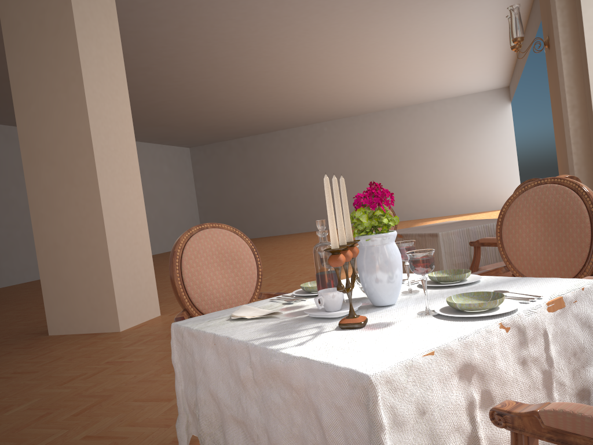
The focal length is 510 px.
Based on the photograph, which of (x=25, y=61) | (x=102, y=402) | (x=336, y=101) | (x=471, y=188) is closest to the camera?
(x=102, y=402)

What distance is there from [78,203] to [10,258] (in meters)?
9.22

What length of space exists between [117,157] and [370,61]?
790 centimetres

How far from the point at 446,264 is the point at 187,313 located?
1.81 m

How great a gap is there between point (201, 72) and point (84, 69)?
6.04 metres

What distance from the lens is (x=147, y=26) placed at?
7871mm

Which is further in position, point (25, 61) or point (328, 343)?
point (25, 61)

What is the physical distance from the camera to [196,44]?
8.96 metres

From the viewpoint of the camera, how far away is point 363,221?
1.19 meters

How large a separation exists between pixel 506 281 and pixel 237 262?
3.46ft

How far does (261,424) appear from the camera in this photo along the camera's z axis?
1.05 meters

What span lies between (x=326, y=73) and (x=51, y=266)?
8.63 m

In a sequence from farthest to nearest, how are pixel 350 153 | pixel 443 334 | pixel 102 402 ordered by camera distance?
pixel 350 153, pixel 102 402, pixel 443 334

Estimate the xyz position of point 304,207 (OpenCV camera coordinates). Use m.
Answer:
(0.30, -0.80, 19.65)

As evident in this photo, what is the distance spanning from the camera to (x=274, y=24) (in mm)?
8456

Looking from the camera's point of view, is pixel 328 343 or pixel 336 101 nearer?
pixel 328 343

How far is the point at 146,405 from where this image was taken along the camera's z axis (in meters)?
2.76

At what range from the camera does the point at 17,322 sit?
639 centimetres

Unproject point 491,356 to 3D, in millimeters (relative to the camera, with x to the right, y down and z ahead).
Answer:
(357, 233, 939)

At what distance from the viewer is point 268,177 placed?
20041mm

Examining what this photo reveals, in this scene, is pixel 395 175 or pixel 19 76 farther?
pixel 395 175

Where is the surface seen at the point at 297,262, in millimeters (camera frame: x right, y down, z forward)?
(15, 597, 9019)

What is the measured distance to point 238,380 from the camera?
1121 millimetres
